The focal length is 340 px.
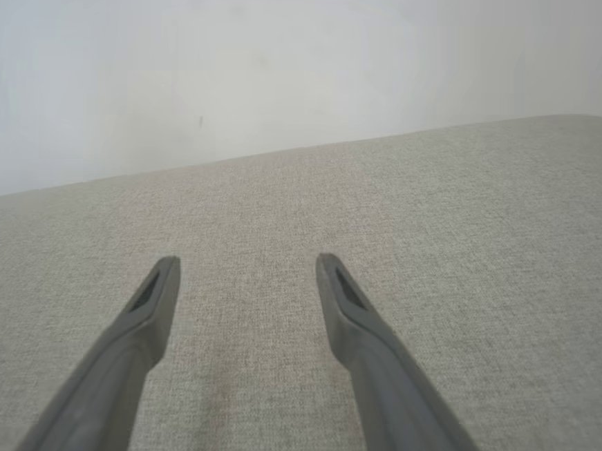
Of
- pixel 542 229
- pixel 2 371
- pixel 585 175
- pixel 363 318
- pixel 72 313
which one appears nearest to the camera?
pixel 363 318

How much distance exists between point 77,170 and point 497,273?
0.607 meters

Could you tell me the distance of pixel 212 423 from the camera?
0.409 ft

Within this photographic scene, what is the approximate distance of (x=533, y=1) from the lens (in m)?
0.468

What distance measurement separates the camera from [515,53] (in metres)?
0.498

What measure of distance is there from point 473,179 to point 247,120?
0.351 metres

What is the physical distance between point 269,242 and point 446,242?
0.342 feet

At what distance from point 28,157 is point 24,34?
18.8cm

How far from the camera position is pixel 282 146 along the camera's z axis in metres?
0.541

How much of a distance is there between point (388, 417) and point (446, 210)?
19.1 cm

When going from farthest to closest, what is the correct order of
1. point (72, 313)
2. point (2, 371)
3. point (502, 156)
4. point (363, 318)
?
point (502, 156), point (72, 313), point (2, 371), point (363, 318)

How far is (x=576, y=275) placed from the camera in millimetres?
178

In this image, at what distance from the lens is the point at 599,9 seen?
18.67 inches

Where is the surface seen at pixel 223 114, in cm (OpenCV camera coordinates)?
(-11.5, -16.7, 51.2)

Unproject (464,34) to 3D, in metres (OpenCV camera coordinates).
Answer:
(0.213, -0.250, 0.483)

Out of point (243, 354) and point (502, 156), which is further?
point (502, 156)

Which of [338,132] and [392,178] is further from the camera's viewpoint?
[338,132]

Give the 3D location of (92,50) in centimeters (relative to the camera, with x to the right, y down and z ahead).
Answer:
(-28.9, -24.5, 45.5)

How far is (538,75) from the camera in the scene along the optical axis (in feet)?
1.683

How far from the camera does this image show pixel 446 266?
0.187 m

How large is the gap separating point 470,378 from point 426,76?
46.9 centimetres

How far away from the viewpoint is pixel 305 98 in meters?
0.509

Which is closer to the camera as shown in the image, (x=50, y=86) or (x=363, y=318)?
(x=363, y=318)
